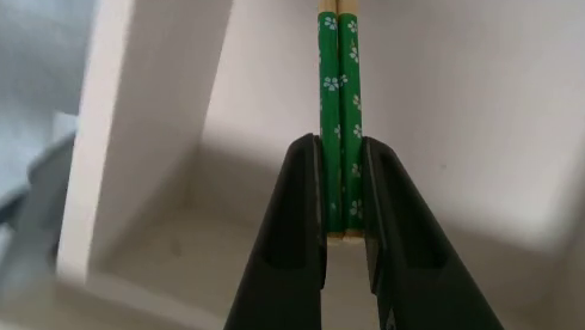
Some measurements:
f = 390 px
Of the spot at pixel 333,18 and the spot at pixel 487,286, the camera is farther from the spot at pixel 487,286.
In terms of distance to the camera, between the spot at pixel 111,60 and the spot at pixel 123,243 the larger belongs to the spot at pixel 123,243.
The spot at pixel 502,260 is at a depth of 33.0 centimeters.
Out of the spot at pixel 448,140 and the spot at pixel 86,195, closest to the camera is the spot at pixel 86,195.
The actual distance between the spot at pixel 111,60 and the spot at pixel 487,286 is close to 33.6 centimeters.
